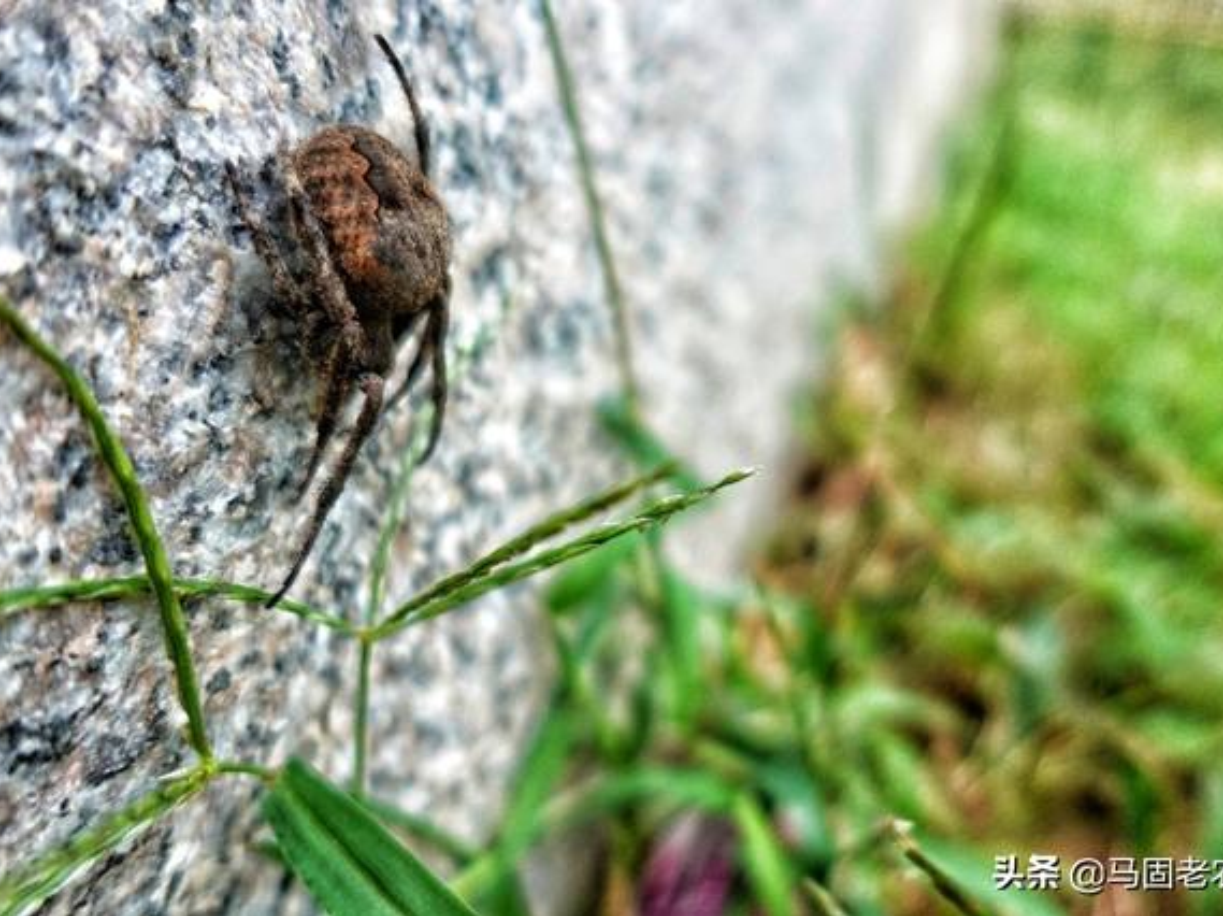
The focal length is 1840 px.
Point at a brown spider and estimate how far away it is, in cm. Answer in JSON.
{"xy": [360, 276], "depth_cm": 13.4}
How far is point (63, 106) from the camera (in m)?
0.120
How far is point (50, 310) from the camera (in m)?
0.120
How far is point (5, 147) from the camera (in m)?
0.117
